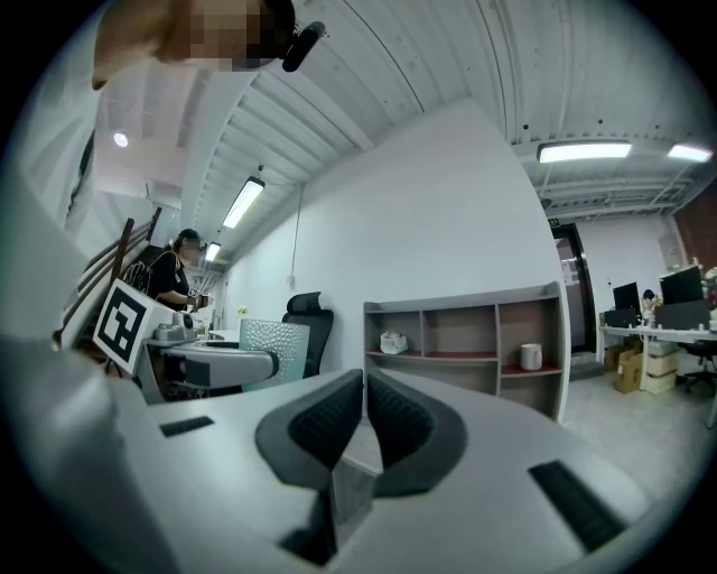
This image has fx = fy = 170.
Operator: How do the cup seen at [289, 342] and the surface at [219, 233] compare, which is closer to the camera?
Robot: The cup seen at [289, 342].
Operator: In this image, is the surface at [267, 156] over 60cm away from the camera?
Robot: Yes.
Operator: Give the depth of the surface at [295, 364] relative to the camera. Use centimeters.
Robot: 15.8cm.
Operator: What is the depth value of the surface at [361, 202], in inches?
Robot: 48.4in.
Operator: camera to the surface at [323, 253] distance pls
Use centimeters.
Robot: 139.7cm.
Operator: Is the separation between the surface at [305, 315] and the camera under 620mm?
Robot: No.
